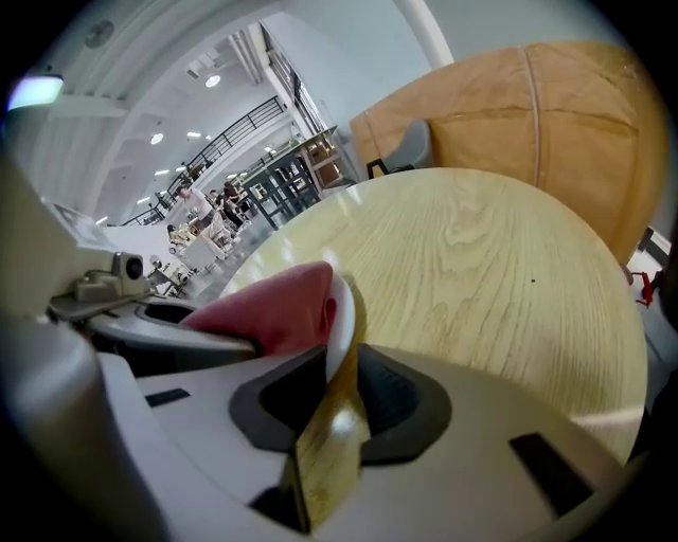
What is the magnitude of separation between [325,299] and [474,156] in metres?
0.877

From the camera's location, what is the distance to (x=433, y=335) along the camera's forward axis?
98 mm

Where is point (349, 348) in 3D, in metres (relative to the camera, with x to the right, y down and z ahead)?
(0.006, 0.067, 0.118)

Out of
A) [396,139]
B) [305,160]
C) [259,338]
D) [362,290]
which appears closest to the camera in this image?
[259,338]

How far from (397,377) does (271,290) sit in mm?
97

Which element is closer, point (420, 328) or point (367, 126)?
point (420, 328)

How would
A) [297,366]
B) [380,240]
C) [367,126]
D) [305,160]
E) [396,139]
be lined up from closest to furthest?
[297,366]
[380,240]
[396,139]
[367,126]
[305,160]

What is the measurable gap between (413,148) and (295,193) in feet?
6.396

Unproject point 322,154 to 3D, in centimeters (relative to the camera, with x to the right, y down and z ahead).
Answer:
(-33.7, -201.5, 252.0)

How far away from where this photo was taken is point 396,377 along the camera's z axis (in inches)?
2.52

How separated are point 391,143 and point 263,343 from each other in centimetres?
140.2

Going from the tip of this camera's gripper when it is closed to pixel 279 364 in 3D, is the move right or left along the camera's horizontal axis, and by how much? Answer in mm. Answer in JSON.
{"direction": "left", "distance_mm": 25}

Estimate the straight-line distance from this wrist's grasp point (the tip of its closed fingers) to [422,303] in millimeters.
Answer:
76

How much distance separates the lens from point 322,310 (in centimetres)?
13.9

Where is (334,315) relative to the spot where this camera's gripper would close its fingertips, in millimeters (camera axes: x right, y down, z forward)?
(1, -8, 32)

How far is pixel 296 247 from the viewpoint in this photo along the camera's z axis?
0.284 metres

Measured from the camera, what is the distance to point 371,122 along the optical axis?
1.035 meters

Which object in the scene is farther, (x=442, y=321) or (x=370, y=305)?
(x=370, y=305)

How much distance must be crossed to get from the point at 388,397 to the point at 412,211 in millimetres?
212

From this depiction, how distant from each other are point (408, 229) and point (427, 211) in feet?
0.143

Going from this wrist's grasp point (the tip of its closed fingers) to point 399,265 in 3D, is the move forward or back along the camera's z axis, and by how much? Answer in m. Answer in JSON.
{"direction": "forward", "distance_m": 0.048}

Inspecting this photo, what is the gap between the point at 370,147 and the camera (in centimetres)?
129.8

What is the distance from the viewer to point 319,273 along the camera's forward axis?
0.145 m

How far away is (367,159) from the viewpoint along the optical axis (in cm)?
147.2

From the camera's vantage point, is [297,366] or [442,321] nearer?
[297,366]

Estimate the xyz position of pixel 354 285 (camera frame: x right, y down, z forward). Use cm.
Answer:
(1.4, 2.1, 16.4)

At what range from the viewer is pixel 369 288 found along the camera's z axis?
152mm
